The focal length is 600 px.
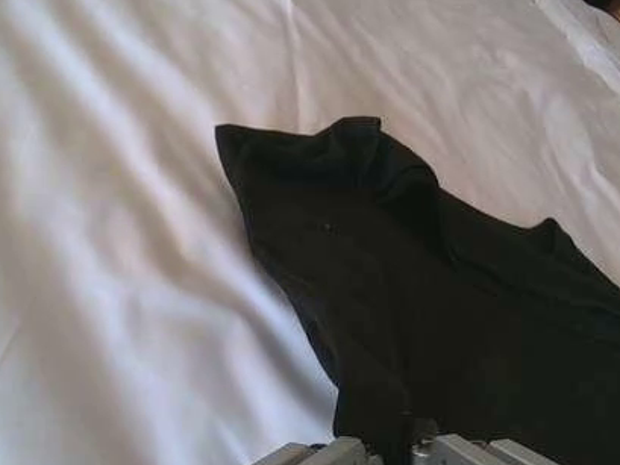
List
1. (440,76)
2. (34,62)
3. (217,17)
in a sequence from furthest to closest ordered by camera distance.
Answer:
(440,76) > (217,17) > (34,62)

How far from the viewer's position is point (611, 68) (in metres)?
1.288

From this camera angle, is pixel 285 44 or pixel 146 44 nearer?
pixel 146 44

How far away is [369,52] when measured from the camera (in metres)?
0.645

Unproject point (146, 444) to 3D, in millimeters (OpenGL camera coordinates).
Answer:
(-62, -81, -224)

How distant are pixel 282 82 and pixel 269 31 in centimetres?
8.3

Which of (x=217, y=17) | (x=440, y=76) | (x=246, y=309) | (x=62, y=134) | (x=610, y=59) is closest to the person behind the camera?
(x=246, y=309)

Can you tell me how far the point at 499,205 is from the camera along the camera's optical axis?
1.800 feet

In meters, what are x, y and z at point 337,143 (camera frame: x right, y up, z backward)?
(0.018, 0.056, -0.385)

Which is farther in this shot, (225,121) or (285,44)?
(285,44)

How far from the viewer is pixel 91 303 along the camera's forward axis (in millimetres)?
257

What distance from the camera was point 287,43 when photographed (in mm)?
533

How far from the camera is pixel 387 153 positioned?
1.293ft

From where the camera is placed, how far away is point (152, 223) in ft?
1.023

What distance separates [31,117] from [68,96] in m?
0.035

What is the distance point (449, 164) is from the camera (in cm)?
55.3

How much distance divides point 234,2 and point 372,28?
8.06 inches

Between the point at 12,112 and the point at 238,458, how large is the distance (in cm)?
21.2

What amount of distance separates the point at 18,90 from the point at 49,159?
5.5cm

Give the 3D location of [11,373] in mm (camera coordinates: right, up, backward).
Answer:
(-107, -51, -218)

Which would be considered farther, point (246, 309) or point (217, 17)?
point (217, 17)

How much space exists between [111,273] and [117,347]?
40mm

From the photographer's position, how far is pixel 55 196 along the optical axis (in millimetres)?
293
